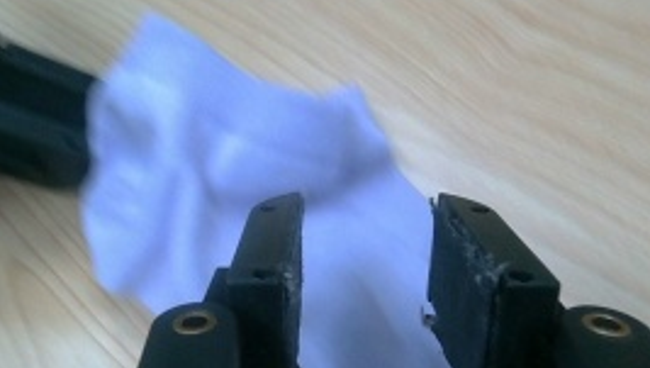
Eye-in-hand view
Depth reading at pixel 604,152? Tell me briefly. -> 16.8 centimeters.
camera to pixel 79,149 distance pls
Answer in a sentence. -> It's 16.3 centimeters away.
Say whether pixel 35,113 is located less than 30 centimeters from the camera that shot this. -> yes
Tell me how far it is between pixel 79,149 and pixel 419,303. Tell me briefly. -> Best guess: 11.3 centimeters.
